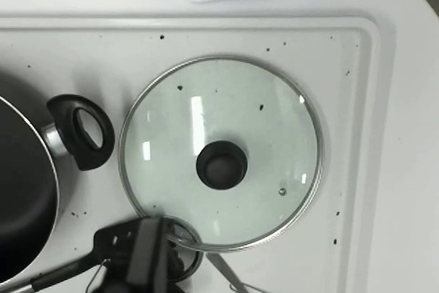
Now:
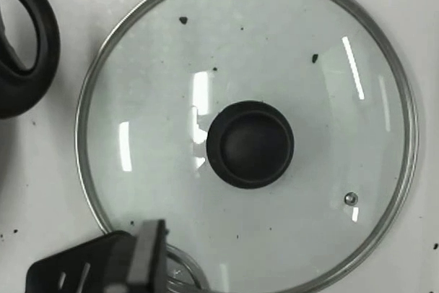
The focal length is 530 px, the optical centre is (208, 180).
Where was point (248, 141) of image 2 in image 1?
[219, 166]
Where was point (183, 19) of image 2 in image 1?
[180, 87]
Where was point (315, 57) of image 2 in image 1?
[261, 106]
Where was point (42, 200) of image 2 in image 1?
[100, 195]
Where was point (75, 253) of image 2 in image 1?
[120, 227]
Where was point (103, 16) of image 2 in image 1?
[131, 86]
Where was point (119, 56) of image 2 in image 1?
[141, 111]
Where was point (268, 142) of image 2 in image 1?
[231, 167]
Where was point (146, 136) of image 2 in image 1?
[160, 156]
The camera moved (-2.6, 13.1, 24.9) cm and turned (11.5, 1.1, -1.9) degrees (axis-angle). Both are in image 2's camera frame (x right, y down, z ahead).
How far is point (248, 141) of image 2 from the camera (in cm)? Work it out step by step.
In image 1: (219, 166)
Lens distortion: small
With the camera's turn undone = (219, 166) rotated by (-11.5, -1.1, 1.9) degrees = (208, 274)
Shift in y = 274 - 141 = 133 px
Pixels from centre = 274 - 180 = 94 px
Depth = (focal length · move down - pixels from centre · move ahead) / shift = (530 · 13.1 - 94 · 24.9) / 133 = (6943 - 2340.6) / 133 = 4602.4 / 133 = 34.6 cm
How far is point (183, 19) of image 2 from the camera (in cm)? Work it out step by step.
In image 1: (180, 87)
Lens distortion: small
With the camera's turn undone = (180, 87) rotated by (-11.5, -1.1, 1.9) degrees = (172, 193)
Shift in y = 193 - 19 = 174 px
Pixels from centre = 193 - 180 = 13 px
Depth = (focal length · move down - pixels from centre · move ahead) / shift = (530 · 13.1 - 13 · 24.9) / 174 = (6943 - 323.7) / 174 = 6619.3 / 174 = 38.0 cm
